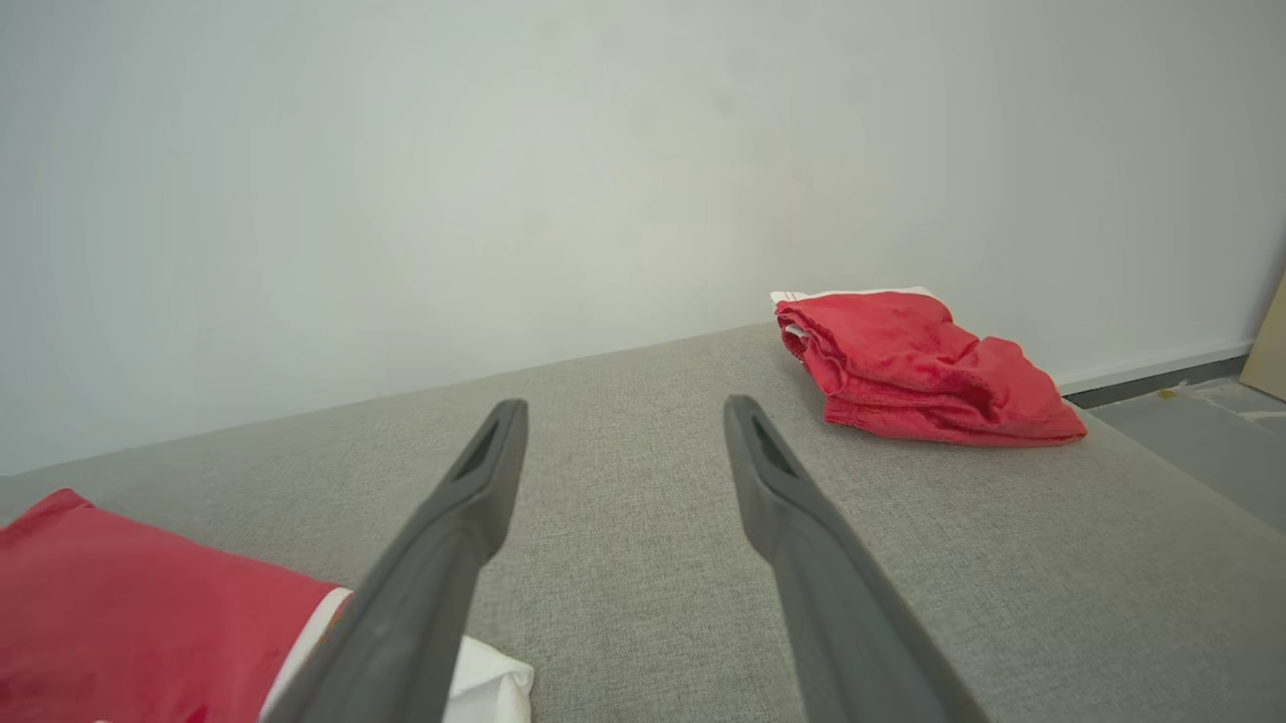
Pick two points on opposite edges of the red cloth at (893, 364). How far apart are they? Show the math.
Physical span ≈ 14.8 cm
Edges: (795, 355), (1049, 379)
Apparent span = √((1049 - 795)² + (379 - 355)²) = 255 px
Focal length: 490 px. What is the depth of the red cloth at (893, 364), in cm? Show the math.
Distance = focal length · physical span / apparent span = 490 · 14.8 / 255 = 28.4 cm
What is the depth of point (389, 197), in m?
0.555
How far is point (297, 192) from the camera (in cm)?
54.1
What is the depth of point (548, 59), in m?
0.518
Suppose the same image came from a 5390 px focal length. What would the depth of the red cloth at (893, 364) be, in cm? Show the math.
Distance = focal length · physical span / apparent span = 5390 · 14.8 / 255 = 312.8 cm
